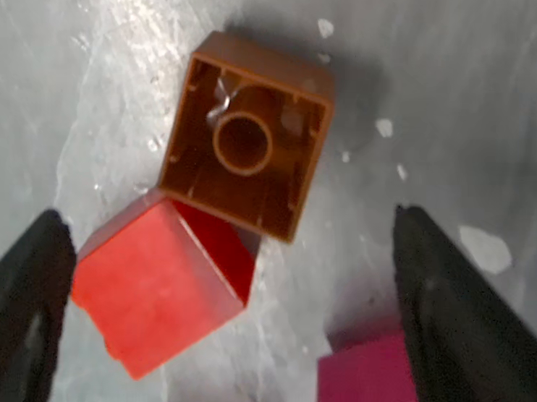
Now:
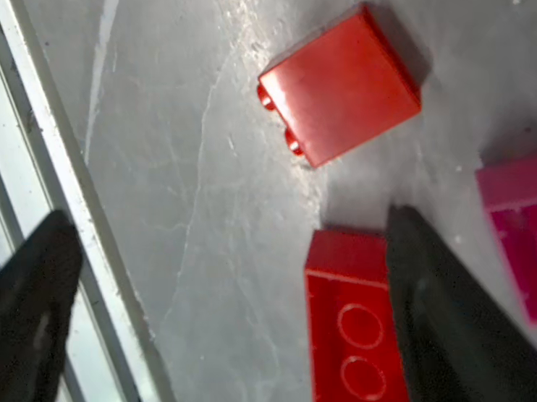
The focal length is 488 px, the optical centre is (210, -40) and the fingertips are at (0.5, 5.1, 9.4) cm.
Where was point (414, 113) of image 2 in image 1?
[240, 310]
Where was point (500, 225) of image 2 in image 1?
out of view
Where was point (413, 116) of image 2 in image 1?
[240, 313]
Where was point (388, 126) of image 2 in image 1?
[213, 326]
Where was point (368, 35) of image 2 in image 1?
[182, 219]
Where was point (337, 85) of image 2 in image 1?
[153, 281]
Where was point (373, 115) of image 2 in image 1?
[195, 315]
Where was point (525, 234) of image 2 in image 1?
out of view
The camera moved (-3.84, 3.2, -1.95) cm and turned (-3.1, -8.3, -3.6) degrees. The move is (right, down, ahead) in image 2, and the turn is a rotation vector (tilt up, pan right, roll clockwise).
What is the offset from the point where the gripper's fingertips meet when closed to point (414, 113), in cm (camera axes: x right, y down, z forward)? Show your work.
Same point in image 1: (240, 310)
Lens distortion: small
Corrected for the turn = (240, 310) rotated by (3.1, 8.3, 3.6) degrees = (289, 280)
Parallax in y = 280 - 113 = 167 px
Pixels from centre = 280 - (-40) = 320 px
Depth = (focal length · move down - pixels from centre · move ahead) / parallax = (488 · 3.2 - 320 · (-1.95)) / 167 = (1561.6 - (-624)) / 167 = 2185.6 / 167 = 13.1 cm
Right of the camera ≈ 5.5 cm
Down from the camera ≈ 3.8 cm
Offset = (right, down, depth) - fingertips = (5.5, 3.8, 13.1) - (0.5, 5.1, 9.4) = (5.0, -1.3, 3.7) cm
Is that point where the fingertips would close? no
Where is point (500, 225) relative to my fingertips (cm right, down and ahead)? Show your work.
Same point in image 1: out of view, so can't triangulate
Depth ≈ 12.8 cm
Right of the camera ≈ 7.6 cm
Down from the camera ≈ 6.5 cm
Offset = (right, down, depth) - fingertips = (7.6, 6.5, 12.8) - (0.5, 5.1, 9.4) = (7.1, 1.4, 3.4) cm
Is that point where the fingertips would close? no
